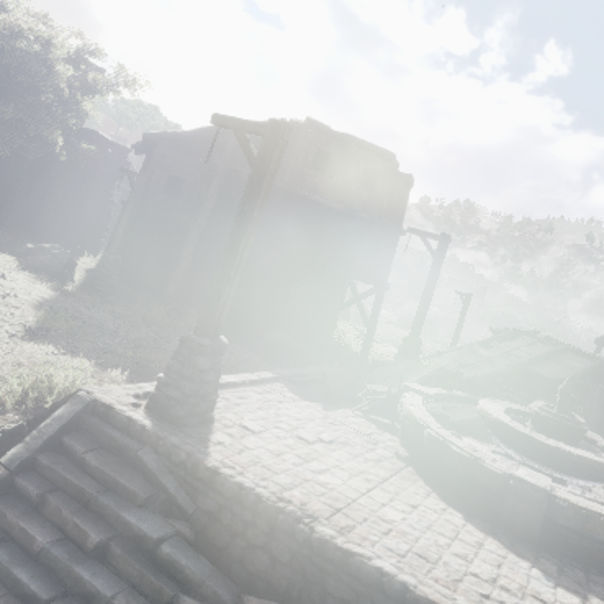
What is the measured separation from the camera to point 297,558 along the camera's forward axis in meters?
6.49

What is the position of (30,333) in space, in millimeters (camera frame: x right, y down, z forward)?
(-7131, 645, 15797)

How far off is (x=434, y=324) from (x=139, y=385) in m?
68.4

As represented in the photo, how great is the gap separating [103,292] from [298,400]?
14.0m

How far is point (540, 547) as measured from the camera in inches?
306

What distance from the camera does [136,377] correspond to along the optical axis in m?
14.8

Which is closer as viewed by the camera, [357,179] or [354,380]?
[354,380]

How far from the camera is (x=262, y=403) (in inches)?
413

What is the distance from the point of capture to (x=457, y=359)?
29.4 meters

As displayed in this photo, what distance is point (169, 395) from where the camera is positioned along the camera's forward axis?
331 inches

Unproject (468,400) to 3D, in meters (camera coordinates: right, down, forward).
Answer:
(4.18, 2.36, 12.98)

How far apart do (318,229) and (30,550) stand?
1763 centimetres

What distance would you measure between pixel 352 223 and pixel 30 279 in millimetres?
12399

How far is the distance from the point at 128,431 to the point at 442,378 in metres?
9.57

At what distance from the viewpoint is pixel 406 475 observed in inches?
355

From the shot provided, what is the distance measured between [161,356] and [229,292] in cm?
872

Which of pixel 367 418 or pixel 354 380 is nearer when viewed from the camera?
pixel 367 418

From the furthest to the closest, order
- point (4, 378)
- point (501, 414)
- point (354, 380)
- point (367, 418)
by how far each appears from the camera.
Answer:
point (354, 380) → point (4, 378) → point (367, 418) → point (501, 414)

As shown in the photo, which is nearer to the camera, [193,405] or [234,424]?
[193,405]

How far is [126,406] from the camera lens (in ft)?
27.2

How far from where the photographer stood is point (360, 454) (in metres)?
9.38

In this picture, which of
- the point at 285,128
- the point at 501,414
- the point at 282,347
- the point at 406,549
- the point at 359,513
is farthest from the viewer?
the point at 282,347

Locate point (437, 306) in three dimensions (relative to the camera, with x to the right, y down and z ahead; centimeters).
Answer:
(1990, 51, 7472)
